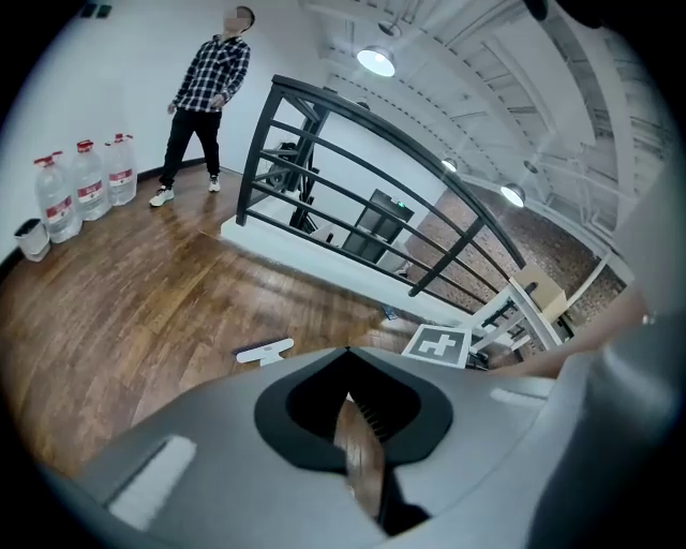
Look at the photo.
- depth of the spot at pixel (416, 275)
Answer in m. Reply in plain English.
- The spot at pixel (416, 275) is at a depth of 5.35m.
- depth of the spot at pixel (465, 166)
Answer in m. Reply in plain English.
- The spot at pixel (465, 166) is at a depth of 4.41m.
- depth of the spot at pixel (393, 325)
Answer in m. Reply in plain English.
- The spot at pixel (393, 325) is at a depth of 1.12m.
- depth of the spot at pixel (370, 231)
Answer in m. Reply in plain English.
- The spot at pixel (370, 231) is at a depth of 6.80m.
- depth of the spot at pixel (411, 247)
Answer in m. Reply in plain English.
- The spot at pixel (411, 247) is at a depth of 6.52m.
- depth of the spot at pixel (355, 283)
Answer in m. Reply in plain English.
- The spot at pixel (355, 283) is at a depth of 1.18m.
